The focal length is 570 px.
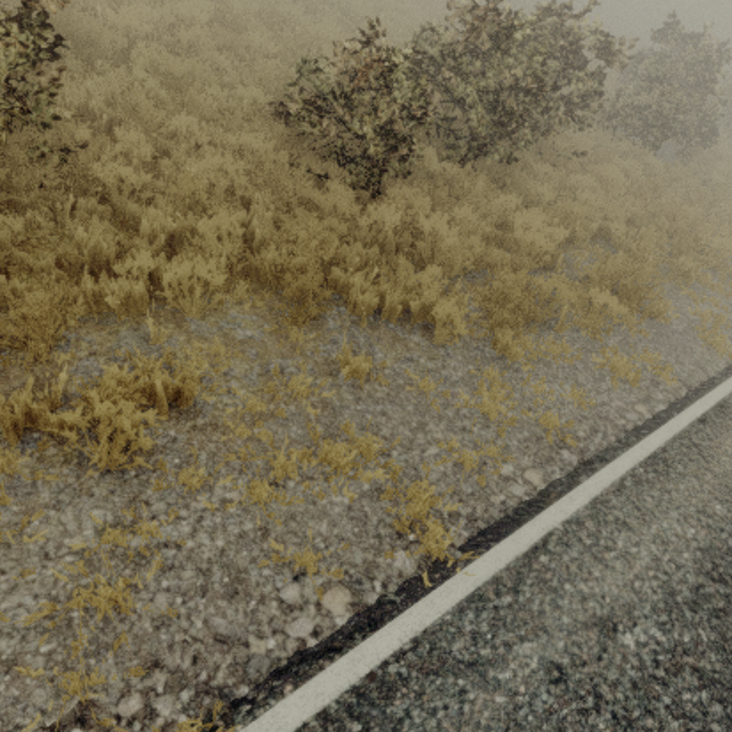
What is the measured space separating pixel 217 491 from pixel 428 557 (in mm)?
1640

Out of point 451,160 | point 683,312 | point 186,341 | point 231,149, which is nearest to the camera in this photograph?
point 186,341

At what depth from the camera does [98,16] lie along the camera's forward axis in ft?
32.6

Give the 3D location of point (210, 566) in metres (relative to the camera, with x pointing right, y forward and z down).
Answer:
(-1.00, 3.80, 1.31)

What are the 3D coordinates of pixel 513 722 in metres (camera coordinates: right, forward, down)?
(0.91, 3.37, 2.19)

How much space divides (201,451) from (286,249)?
3.09 m

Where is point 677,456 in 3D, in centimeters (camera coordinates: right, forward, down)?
(347, 594, 101)

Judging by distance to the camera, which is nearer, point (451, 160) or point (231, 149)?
point (231, 149)

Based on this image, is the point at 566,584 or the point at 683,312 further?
the point at 683,312

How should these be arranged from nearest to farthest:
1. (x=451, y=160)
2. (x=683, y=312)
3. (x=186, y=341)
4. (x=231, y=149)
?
(x=186, y=341) → (x=231, y=149) → (x=683, y=312) → (x=451, y=160)

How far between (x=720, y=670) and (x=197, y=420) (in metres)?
4.46

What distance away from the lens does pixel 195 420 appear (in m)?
4.63

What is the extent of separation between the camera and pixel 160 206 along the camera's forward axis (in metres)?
6.64

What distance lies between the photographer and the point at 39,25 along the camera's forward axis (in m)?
5.92

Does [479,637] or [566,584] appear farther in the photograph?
[566,584]

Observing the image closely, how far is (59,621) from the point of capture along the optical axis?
11.0ft

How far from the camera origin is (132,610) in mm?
3483

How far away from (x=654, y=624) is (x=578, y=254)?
6.89 meters

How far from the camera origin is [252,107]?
916cm

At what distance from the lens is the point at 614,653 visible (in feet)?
12.8

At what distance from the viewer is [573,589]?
167 inches

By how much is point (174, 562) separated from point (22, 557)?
831 mm
